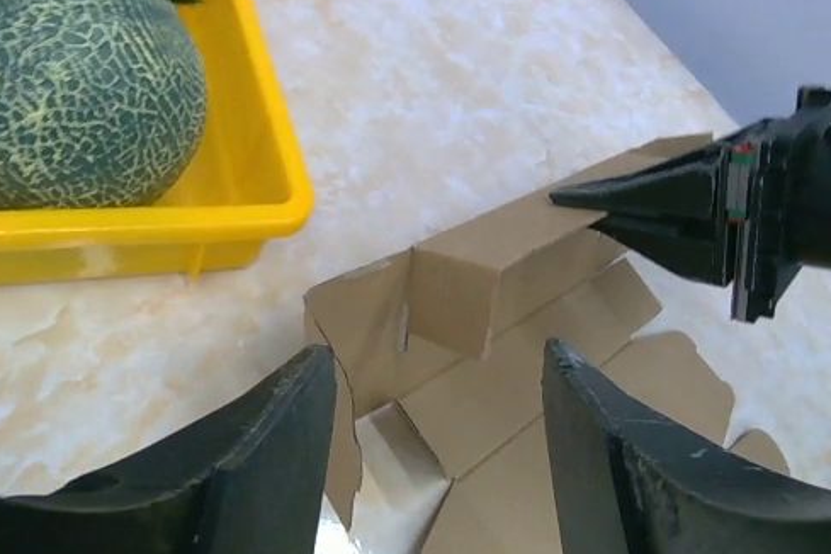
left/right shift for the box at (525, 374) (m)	0.052 right
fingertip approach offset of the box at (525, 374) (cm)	12.2
